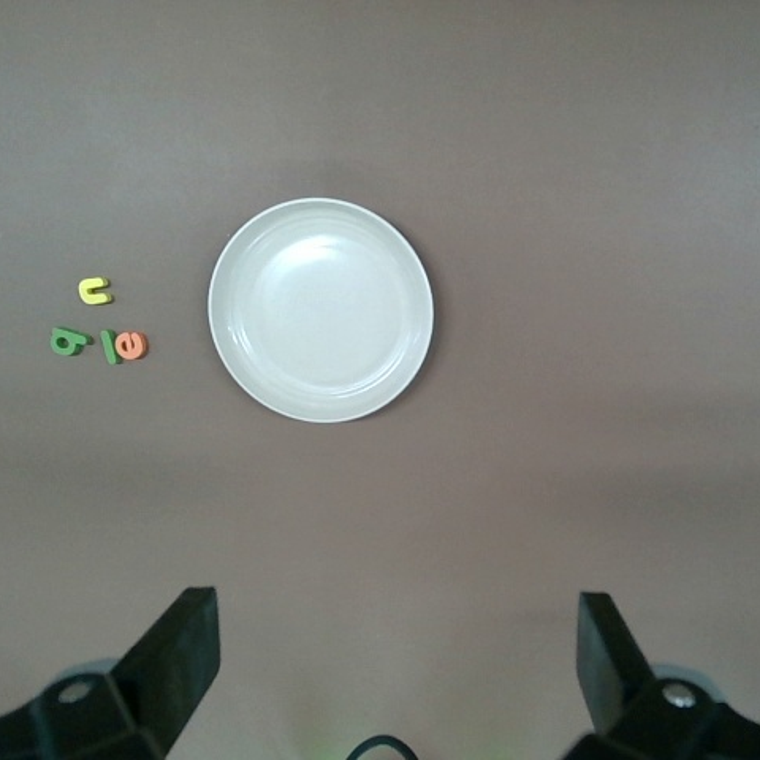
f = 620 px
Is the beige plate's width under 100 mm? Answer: Nope
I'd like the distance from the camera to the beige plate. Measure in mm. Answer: 561 mm
